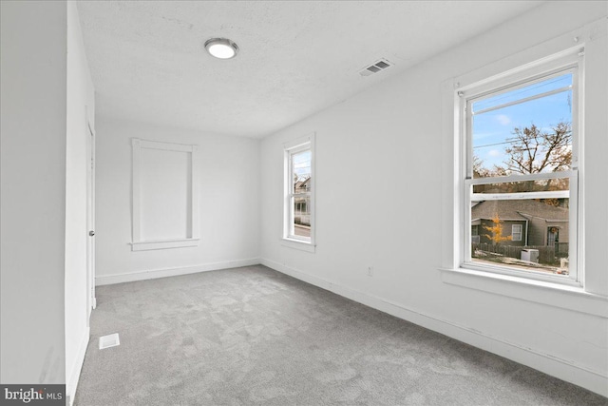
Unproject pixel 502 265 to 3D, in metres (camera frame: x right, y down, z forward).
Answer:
(1.67, 0.53, 2.50)

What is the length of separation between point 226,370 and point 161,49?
277 cm

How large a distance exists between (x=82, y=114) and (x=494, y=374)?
3784mm

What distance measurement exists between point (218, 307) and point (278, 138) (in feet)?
10.5

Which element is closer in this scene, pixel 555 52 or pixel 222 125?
pixel 555 52

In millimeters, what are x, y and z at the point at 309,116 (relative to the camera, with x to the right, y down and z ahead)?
(82, -1361, 4656)

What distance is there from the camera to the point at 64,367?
65.0 inches

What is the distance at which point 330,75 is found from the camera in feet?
10.6

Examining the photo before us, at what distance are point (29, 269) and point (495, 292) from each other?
3.15m

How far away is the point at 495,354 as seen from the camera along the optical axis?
2.37 m

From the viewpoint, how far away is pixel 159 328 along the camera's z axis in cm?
297

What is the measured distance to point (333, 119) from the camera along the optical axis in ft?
13.6

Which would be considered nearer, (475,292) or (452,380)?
(452,380)

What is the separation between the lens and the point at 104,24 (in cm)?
231

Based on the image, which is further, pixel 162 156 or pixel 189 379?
pixel 162 156

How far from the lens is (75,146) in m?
2.06

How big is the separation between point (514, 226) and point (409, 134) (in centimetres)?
128

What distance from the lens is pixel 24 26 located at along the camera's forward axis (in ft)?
5.31

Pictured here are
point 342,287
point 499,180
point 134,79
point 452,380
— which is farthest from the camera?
point 342,287

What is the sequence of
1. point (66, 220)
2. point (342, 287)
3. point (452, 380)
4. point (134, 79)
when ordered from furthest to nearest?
point (342, 287), point (134, 79), point (452, 380), point (66, 220)

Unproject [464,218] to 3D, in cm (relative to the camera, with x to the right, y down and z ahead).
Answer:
(146, 14, 270)

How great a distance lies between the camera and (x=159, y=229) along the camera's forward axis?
5125mm

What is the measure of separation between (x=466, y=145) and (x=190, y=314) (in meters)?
3.37
